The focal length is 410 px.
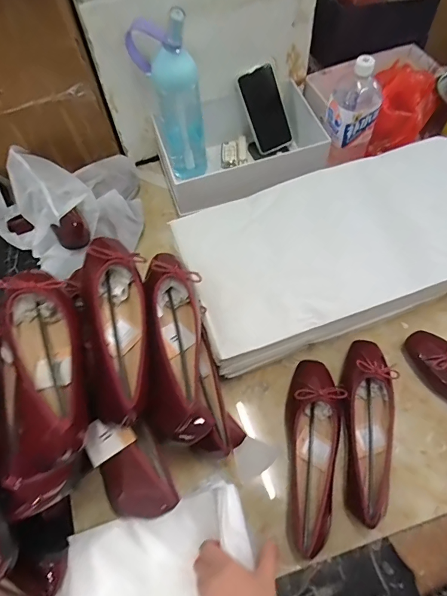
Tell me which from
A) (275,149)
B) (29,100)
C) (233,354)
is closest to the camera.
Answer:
(233,354)

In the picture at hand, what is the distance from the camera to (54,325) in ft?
1.550

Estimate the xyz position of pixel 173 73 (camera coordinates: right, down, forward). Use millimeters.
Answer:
(-82, -371, 669)

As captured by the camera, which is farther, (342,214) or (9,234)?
(9,234)

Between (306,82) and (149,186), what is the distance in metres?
0.385

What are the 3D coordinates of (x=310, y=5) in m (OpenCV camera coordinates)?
(0.151, -0.509, 0.705)

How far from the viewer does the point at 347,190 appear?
643mm

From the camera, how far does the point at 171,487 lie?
0.436 metres

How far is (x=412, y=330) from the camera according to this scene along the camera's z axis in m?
0.688

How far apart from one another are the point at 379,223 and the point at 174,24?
42.6cm

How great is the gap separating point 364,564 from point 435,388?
0.883ft

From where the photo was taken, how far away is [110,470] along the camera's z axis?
1.466 ft

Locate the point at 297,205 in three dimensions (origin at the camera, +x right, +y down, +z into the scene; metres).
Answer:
(0.119, -0.148, 0.650)

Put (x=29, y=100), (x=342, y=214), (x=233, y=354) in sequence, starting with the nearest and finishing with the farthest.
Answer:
(x=233, y=354) < (x=342, y=214) < (x=29, y=100)

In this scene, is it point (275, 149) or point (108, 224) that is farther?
point (275, 149)

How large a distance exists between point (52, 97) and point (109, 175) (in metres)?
0.159

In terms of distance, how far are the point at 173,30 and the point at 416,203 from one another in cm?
45.7

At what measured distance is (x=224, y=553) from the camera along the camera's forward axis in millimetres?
495

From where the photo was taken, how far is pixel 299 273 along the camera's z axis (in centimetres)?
62.9

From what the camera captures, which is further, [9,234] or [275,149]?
[275,149]

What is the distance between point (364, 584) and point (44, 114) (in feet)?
2.971

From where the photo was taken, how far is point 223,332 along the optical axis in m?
0.586

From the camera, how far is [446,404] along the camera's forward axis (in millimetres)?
613
